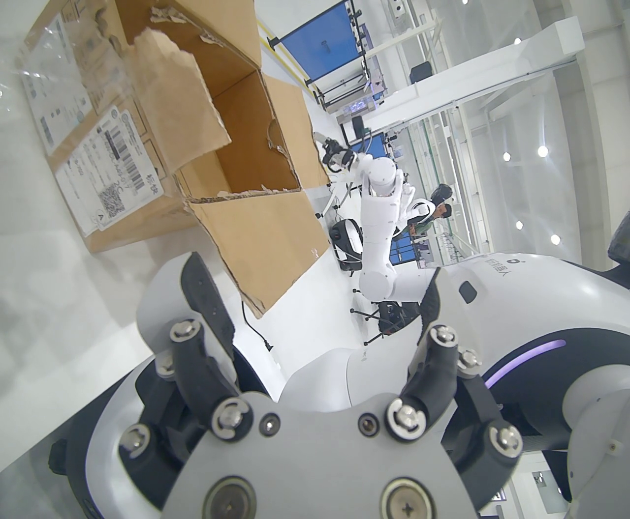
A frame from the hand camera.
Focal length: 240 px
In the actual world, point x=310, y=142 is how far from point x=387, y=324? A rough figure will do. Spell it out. ten feet
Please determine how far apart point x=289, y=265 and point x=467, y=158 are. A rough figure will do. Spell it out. twenty-three feet
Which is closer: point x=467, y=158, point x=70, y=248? point x=70, y=248
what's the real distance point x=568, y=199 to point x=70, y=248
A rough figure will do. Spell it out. twenty-two feet
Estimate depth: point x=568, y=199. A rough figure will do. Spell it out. fourteen feet
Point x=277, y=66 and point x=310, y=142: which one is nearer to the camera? point x=310, y=142
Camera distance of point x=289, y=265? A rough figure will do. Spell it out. one foot
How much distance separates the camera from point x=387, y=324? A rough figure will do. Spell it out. ten feet
